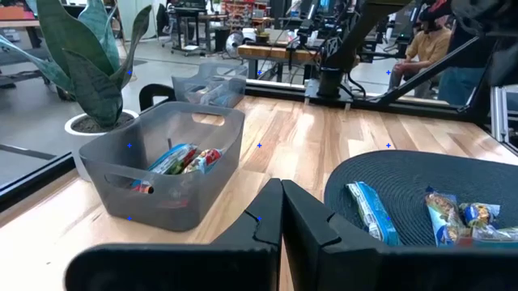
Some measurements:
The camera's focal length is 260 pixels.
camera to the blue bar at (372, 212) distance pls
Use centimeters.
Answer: 30.0
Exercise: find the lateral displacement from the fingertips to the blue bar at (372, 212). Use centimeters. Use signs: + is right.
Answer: 11.7
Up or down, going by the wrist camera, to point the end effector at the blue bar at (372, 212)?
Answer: down
